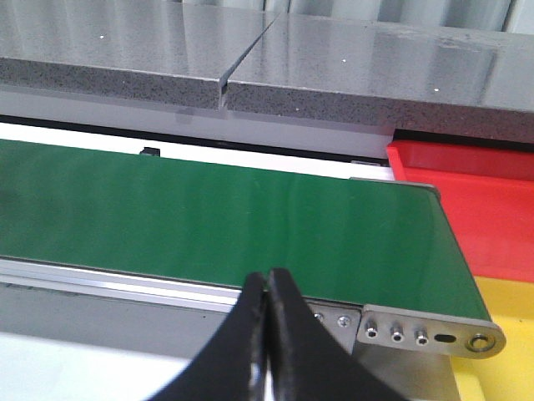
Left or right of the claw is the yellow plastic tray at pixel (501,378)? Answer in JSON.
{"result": "right"}
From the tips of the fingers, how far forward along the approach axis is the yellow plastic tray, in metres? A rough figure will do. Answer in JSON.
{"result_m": 0.12}
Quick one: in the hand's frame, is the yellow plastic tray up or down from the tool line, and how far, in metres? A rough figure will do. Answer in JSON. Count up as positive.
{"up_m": -0.15}
